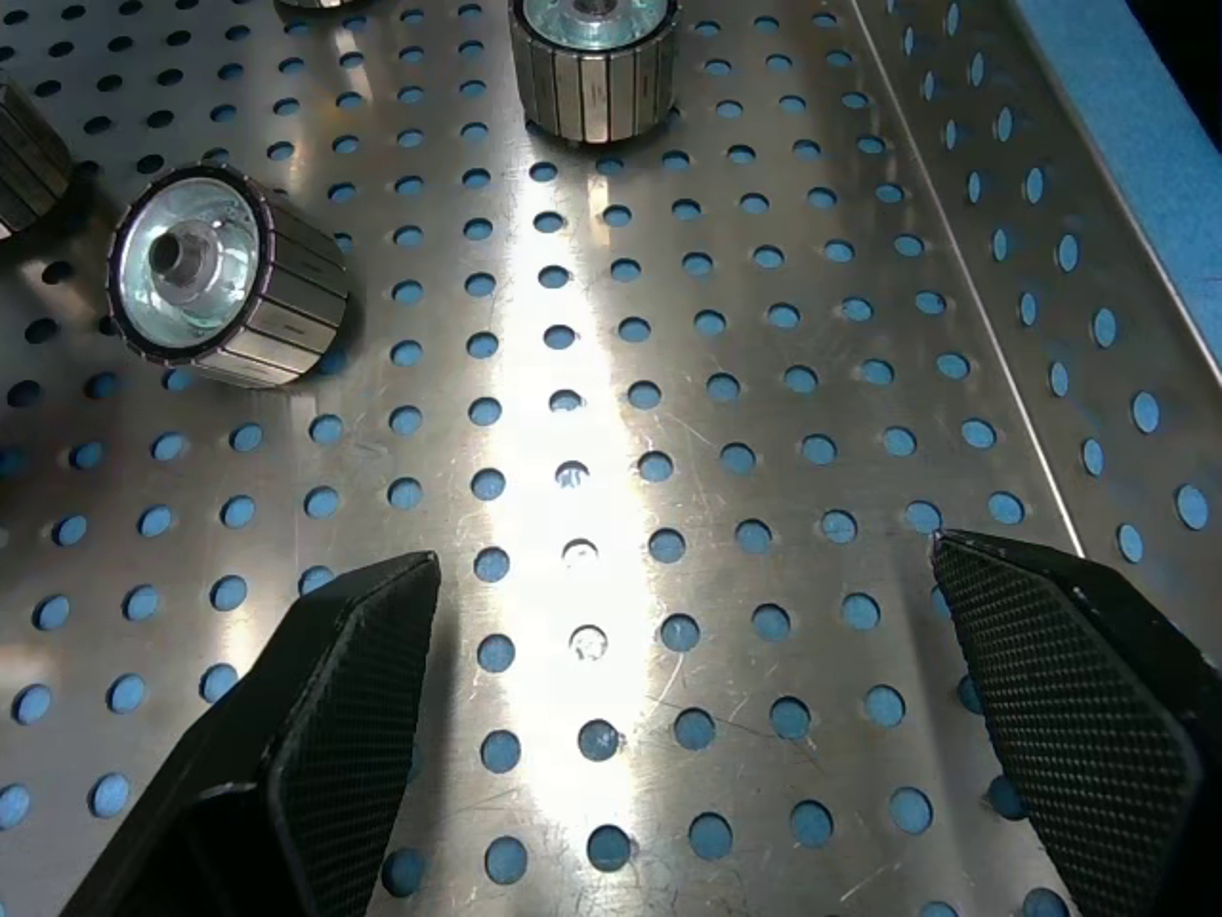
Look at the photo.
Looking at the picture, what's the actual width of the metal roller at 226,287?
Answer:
~1.7 in
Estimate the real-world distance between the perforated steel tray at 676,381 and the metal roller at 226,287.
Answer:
~3.2 in
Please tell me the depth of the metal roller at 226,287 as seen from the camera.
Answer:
~5.1 in
